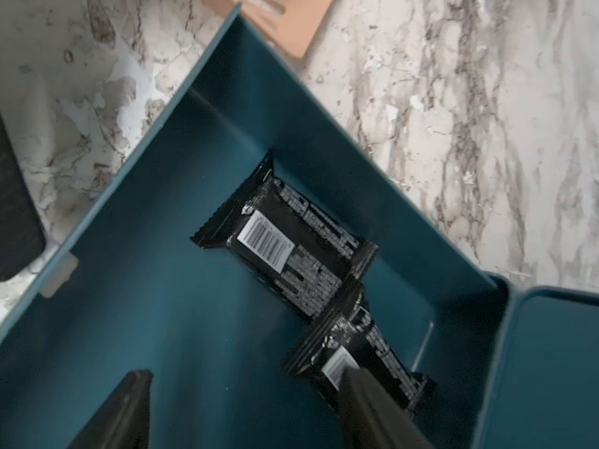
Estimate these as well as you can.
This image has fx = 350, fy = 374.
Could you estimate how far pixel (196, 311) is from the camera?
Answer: The camera is 6.2 inches from pixel (196, 311).
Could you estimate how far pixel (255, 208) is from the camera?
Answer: The camera is 6.2 inches from pixel (255, 208).
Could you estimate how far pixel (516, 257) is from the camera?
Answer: The camera is 11.8 inches from pixel (516, 257).
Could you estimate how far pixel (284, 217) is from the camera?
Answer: The camera is 6.5 inches from pixel (284, 217).
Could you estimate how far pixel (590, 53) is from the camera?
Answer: The camera is 14.2 inches from pixel (590, 53).
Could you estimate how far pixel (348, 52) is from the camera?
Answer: The camera is 8.1 inches from pixel (348, 52).
